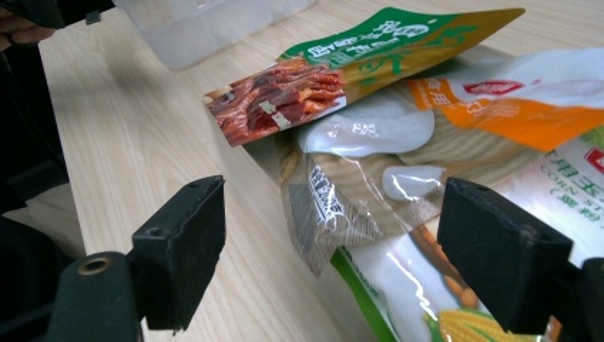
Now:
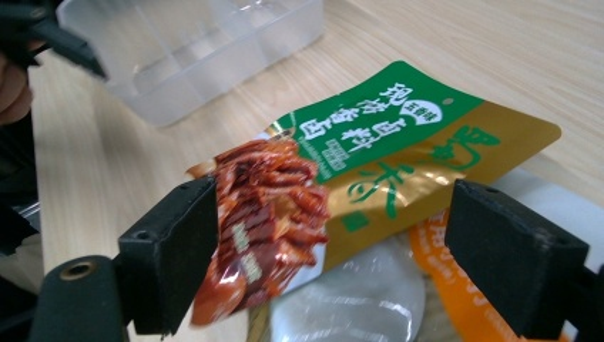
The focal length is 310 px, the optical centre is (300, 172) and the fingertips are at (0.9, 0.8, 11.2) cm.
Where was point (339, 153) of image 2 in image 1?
[345, 57]
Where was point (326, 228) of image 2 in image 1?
[344, 89]
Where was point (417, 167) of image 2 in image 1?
[414, 51]
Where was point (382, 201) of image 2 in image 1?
[389, 68]
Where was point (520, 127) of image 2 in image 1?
[492, 17]
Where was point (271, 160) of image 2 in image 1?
[285, 70]
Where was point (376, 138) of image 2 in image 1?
[376, 48]
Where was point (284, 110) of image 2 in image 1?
[291, 45]
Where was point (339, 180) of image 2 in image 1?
[350, 65]
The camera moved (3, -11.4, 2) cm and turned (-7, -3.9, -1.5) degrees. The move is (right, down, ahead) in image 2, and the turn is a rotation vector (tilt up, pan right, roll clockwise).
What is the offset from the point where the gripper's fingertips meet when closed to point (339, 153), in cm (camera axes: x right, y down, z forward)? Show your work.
Match in image 1: (345, 57)
Lens distortion: small
Corrected for the turn = (345, 57) rotated by (7, 3.9, 1.5) degrees = (374, 11)
Shift in y = 11 - 153 = -142 px
Pixels from centre = 11 - 172 = -161 px
Depth = (focal length × move down - pixels from centre × move ahead) / shift = (310 × (-11.4) - (-161) × 2) / (-142) = (-3534 - (-322)) / (-142) = -3212 / (-142) = 22.6 cm
Right of the camera = (x - centre x) × depth / focal length = (339 - 300) × 22.6 / 310 = 2.8 cm
Down from the camera = (y - centre y) × depth / focal length = (153 - 172) × 22.6 / 310 = -1.4 cm
From the fingertips = (right, down, depth) - fingertips = (2.8, -1.4, 22.6) - (0.9, 0.8, 11.2) = (1.9, -2.2, 11.4) cm
Between the fingers? no
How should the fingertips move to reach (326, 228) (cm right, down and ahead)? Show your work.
Match in image 1: (344, 89)
Lens distortion: small
Corrected for the turn = (344, 89) rotated by (7, 3.9, 1.5) degrees = (371, 47)
Shift in y = 47 - 228 = -181 px
Pixels from centre = 47 - 172 = -125 px
Depth = (focal length × move down - pixels from centre × move ahead) / shift = (310 × (-11.4) - (-125) × 2) / (-181) = (-3534 - (-250)) / (-181) = -3284 / (-181) = 18.1 cm
Right of the camera = (x - centre x) × depth / focal length = (326 - 300) × 18.1 / 310 = 1.5 cm
Down from the camera = (y - centre y) × depth / focal length = (228 - 172) × 18.1 / 310 = 3.3 cm
From the fingertips = (right, down, depth) - fingertips = (1.5, 3.3, 18.1) - (0.9, 0.8, 11.2) = (0.6, 2.5, 6.9) cm
Between the fingers? no
